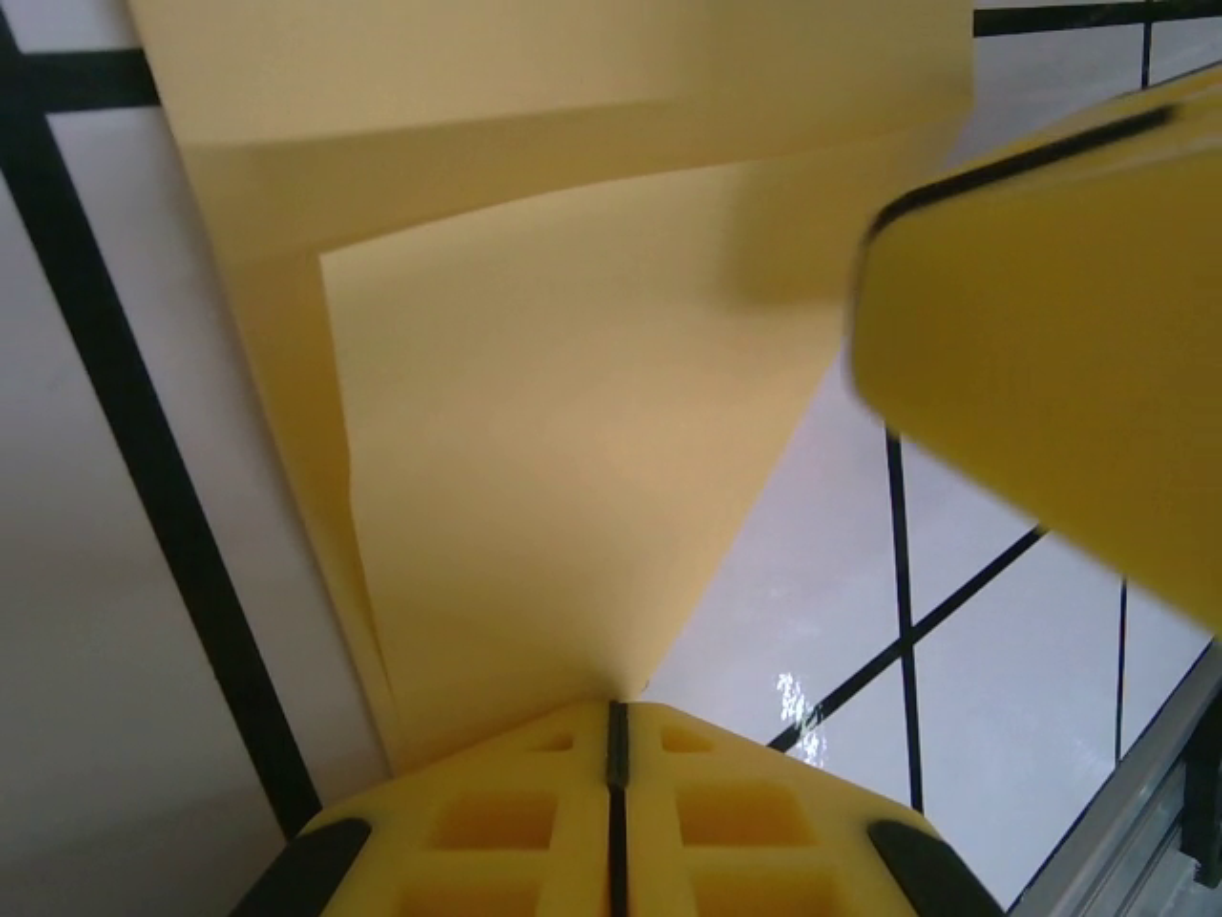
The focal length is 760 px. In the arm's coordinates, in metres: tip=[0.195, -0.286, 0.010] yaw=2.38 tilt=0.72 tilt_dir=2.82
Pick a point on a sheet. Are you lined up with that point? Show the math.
Sheet: at (552, 442)
Where the gripper would land if lowered vertically: (604, 728)
Gap right in the picture ≈ -0.009 m
Gap up in the picture ≈ 0.038 m
Picture right, in the arm's axes = (cos(yaw), sin(yaw)) = (cos(2.38), sin(2.38)) = (-0.724, 0.690)
Picture up, in the arm's axes = (-sin(yaw), cos(yaw)) = (-0.690, -0.724)
Move = gap right · picture right + gap up · picture up = -0.009 · (-0.724, 0.690) + 0.038 · (-0.690, -0.724) = (-0.020, -0.034) m
Goal = tip + move = (0.195, -0.286) + (-0.020, -0.034) = (0.175, -0.320) m
Distance to move = √((-0.020)² + (-0.034)²) = 0.039 m
Lined up (within 0.02 m)? 0.039 ≥ 0.02, so no
